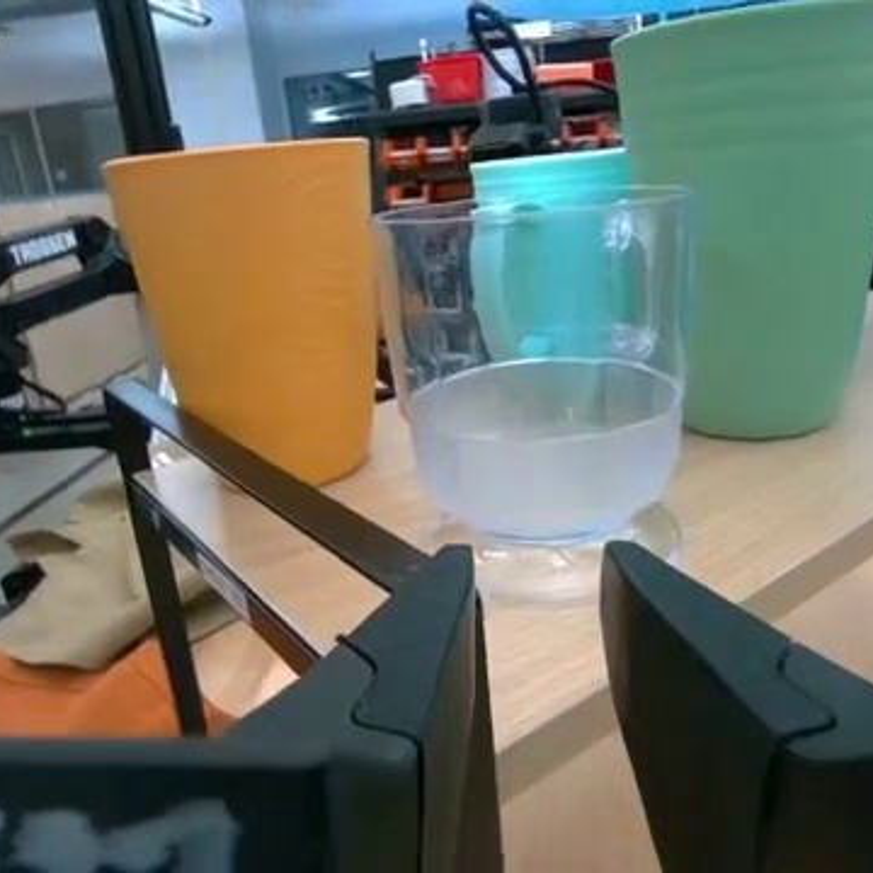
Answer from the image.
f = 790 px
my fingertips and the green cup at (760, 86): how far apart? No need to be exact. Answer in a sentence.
Distance from the claw tips to the green cup at (760, 86) is estimated at 16cm.
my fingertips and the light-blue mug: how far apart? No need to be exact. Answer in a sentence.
Distance from the claw tips to the light-blue mug is estimated at 8cm.
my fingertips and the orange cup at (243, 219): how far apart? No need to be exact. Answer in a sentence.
Distance from the claw tips to the orange cup at (243, 219) is estimated at 15cm.
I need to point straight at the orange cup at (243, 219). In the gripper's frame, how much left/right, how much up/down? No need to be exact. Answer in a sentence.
In the end effector's frame, pointing the fingers straight at the orange cup at (243, 219) calls for a shift of 7cm to the left and 4cm up.
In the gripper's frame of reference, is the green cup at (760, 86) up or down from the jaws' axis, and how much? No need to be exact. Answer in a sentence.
In the gripper's own frame, the vertical correction needed to align with the green cup at (760, 86) is 7cm up.
